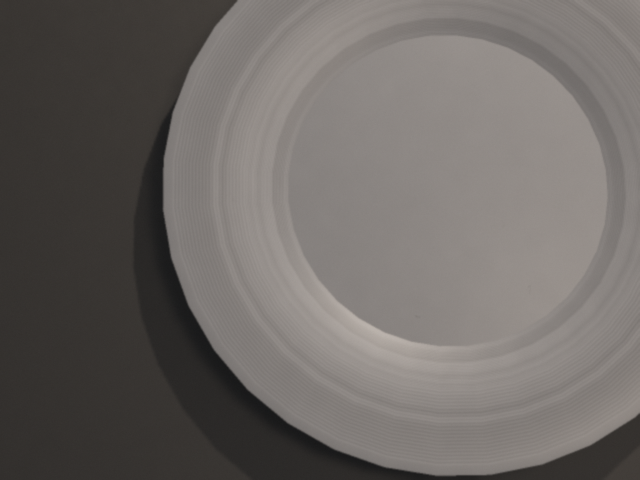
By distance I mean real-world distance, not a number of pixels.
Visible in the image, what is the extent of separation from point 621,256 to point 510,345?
0.162 feet

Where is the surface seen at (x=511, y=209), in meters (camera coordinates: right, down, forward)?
(0.067, -0.011, 0.339)

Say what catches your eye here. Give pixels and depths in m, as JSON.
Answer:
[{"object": "plate", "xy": [418, 222], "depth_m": 0.338}]

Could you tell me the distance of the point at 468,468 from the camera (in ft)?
1.028

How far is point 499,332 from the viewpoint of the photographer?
13.05 inches

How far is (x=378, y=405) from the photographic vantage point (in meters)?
0.320

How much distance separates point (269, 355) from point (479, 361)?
0.071m

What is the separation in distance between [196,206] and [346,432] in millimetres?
91

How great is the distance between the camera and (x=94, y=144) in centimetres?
34.8

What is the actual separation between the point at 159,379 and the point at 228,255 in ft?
0.162

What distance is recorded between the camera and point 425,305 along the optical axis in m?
0.333

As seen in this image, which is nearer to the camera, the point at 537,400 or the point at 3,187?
the point at 537,400

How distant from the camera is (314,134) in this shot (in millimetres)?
344

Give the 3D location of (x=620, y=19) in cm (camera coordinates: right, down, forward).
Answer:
(10.6, -7.8, 34.2)

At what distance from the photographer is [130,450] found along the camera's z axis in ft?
1.080

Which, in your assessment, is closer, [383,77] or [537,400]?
[537,400]

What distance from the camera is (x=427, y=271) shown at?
335 mm
